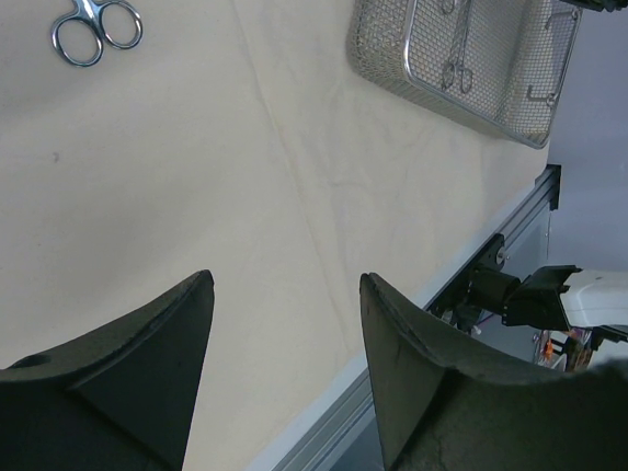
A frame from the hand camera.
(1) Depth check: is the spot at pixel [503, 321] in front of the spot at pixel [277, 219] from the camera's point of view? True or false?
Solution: False
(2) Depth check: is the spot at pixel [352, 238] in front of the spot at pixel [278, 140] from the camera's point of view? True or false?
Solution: False
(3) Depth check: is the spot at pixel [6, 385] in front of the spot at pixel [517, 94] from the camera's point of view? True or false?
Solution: True
